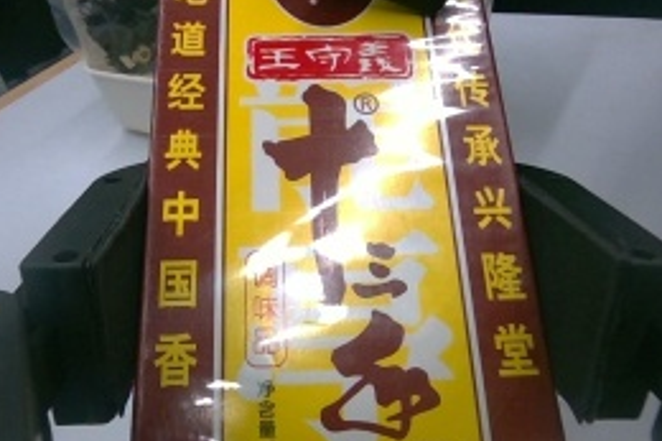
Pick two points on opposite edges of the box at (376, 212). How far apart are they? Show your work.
Physical size ≈ 5.2 cm
Opposite edges: (149, 220), (518, 208)
Size in pixels = sqrt((518 - 149)^2 + (220 - 208)^2) = 369 px
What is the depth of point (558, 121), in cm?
30.5
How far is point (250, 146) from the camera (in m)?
0.082
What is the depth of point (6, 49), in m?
1.905
